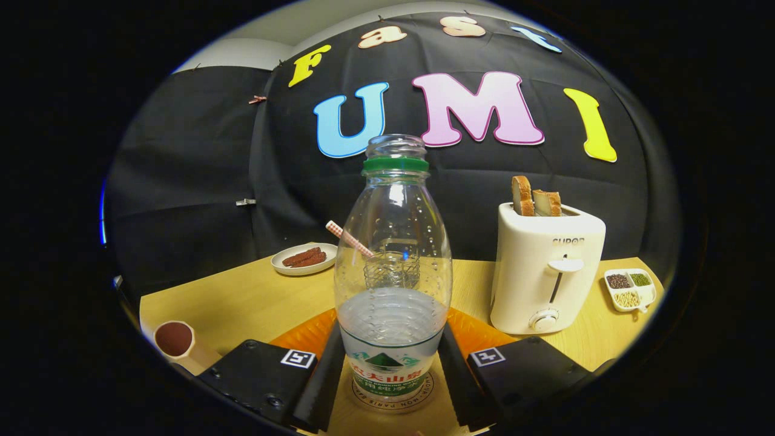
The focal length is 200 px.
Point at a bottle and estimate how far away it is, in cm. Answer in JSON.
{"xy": [391, 274], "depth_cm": 8.5}
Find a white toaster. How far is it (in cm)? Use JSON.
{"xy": [550, 246], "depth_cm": 13.1}
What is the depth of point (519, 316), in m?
0.156
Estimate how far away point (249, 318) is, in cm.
23.7
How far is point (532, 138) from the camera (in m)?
0.359
